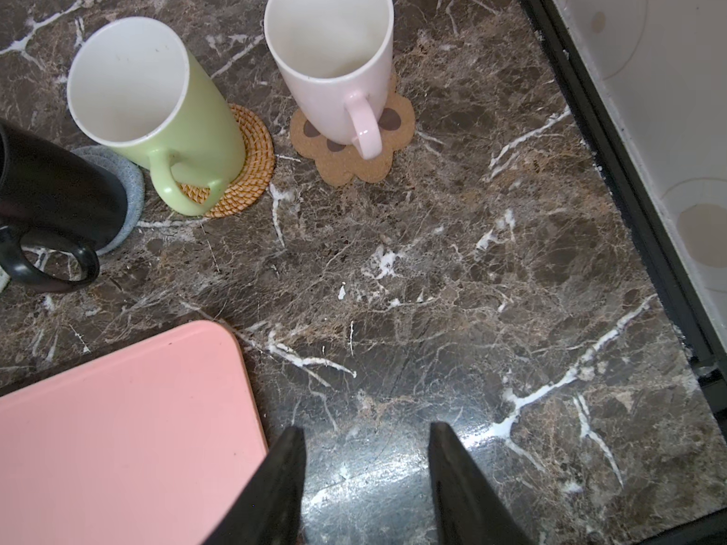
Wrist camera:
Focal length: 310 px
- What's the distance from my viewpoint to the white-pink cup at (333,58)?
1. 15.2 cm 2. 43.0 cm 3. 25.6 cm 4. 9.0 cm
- 3
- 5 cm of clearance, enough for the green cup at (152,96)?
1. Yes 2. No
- 2
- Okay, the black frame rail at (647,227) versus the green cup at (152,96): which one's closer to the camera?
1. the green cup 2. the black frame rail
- 1
